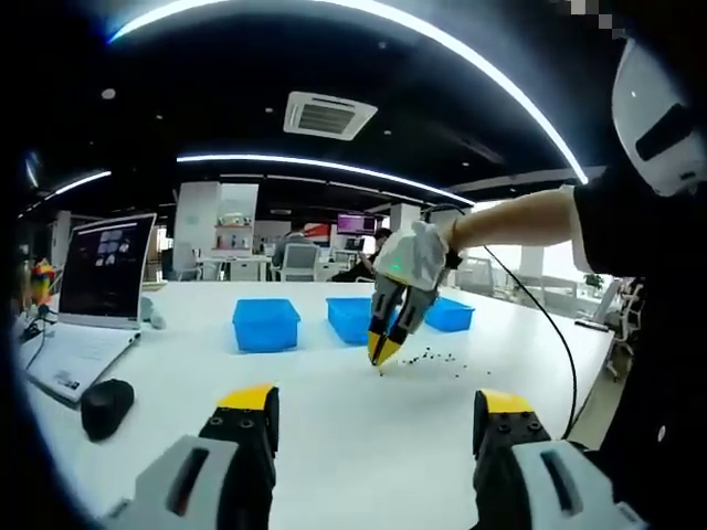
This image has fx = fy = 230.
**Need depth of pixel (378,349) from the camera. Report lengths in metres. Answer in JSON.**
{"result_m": 0.319}

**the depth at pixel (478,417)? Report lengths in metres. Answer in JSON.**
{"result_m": 0.089}

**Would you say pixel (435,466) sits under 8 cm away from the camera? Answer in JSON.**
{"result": false}

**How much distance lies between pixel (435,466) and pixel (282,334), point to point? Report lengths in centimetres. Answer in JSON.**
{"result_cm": 31.2}

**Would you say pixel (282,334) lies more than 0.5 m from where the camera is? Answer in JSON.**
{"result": false}

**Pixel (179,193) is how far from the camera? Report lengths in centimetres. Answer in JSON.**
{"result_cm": 357.3}

